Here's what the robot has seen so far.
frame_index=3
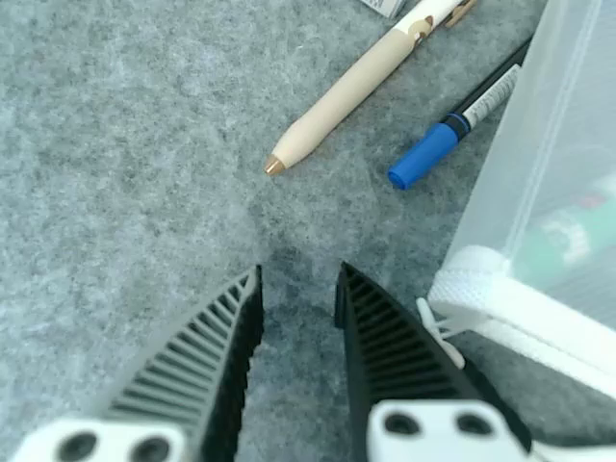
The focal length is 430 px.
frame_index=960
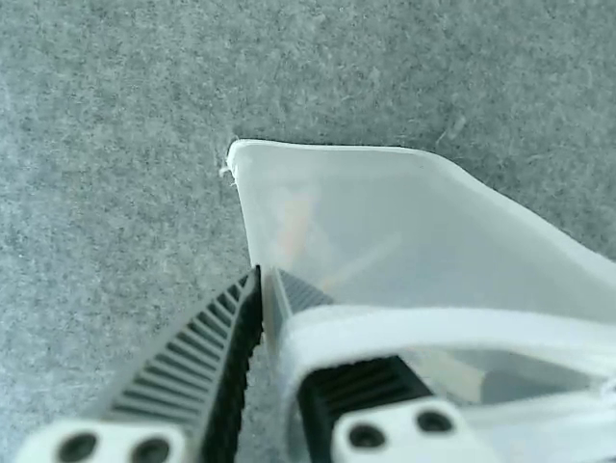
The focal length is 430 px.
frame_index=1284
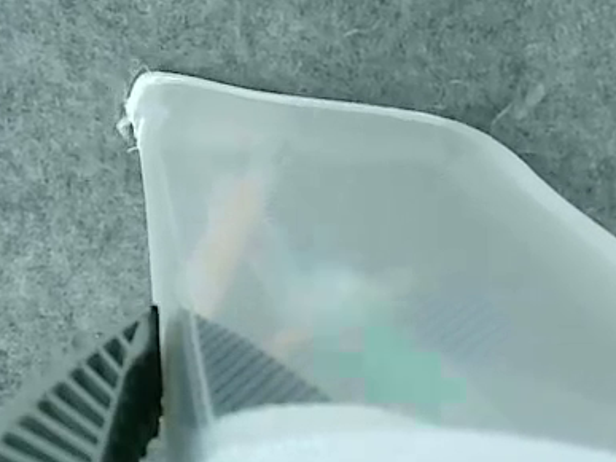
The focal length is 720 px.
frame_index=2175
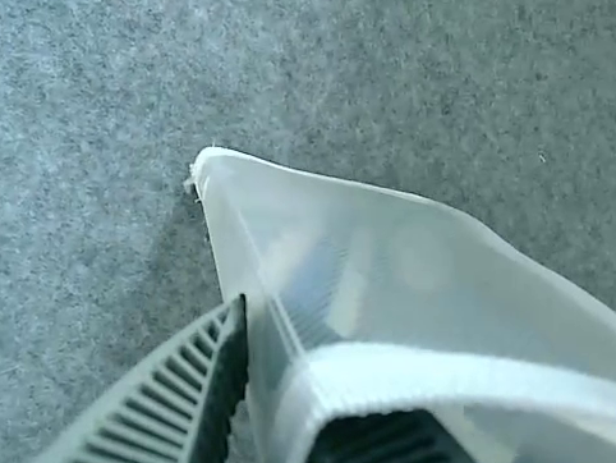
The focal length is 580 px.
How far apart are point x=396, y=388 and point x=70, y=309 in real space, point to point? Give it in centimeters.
20.5
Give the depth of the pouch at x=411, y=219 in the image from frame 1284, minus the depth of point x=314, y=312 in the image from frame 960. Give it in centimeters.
17.3
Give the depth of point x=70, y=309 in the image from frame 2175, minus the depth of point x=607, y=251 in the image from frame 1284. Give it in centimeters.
-4.5
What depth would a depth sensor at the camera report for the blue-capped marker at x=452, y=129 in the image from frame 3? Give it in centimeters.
13.9
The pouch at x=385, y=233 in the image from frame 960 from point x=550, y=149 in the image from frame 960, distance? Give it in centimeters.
12.6
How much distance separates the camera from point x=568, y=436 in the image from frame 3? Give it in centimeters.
13.5
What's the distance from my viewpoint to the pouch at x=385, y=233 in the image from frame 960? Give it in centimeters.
27.6
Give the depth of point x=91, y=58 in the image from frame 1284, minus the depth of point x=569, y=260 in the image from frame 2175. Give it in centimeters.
-7.4
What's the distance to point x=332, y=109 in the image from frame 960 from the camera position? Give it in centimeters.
27.3
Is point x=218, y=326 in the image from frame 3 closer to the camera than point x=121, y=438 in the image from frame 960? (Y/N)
N
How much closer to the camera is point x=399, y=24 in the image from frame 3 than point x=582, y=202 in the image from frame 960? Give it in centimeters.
15.1
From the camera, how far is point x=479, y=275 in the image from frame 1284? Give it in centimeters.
28.2
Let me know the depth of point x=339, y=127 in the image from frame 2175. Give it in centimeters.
28.9
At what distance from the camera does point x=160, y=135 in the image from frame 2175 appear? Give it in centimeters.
26.6
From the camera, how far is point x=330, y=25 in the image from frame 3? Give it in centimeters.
15.1
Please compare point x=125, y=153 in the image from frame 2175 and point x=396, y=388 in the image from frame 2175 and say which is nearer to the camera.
point x=396, y=388 in the image from frame 2175
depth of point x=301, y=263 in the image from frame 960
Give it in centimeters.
27.4
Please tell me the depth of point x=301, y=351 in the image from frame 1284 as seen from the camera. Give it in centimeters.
26.1
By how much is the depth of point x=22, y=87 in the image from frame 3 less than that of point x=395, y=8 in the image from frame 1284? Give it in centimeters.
13.5
